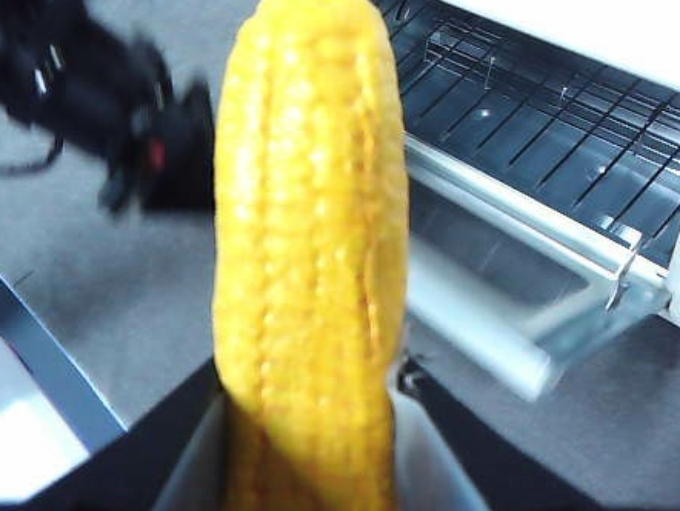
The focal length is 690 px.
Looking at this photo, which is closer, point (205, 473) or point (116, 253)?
point (205, 473)

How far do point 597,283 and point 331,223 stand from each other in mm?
364

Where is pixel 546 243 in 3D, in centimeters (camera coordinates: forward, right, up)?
(44.1, 12.9, 0.7)

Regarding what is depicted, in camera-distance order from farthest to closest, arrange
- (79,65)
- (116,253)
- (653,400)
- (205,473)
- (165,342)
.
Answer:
(116,253) → (165,342) → (653,400) → (79,65) → (205,473)

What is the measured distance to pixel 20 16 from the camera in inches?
13.85

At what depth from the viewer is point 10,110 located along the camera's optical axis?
15.12 inches

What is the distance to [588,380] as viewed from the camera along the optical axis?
43.5cm

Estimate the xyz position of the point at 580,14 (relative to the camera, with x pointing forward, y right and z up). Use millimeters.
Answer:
(317, 109, 109)

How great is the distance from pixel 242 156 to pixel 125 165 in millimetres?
350

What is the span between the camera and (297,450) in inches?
4.42

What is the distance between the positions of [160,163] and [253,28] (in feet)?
1.111

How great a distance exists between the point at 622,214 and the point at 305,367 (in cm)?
42.5

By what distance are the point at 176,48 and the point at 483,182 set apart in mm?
397

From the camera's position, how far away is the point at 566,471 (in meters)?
0.409

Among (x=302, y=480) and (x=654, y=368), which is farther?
(x=654, y=368)

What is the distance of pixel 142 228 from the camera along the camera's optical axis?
57.5 centimetres

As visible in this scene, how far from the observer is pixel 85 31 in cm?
38.1

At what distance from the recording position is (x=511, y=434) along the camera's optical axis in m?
0.426

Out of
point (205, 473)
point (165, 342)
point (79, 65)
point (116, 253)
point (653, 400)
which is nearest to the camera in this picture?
point (205, 473)

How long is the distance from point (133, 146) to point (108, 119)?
0.087ft

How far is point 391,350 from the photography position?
0.116 metres

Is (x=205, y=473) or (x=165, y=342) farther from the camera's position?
(x=165, y=342)

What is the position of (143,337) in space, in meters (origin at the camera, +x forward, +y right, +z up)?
(0.516, -0.147, -0.062)
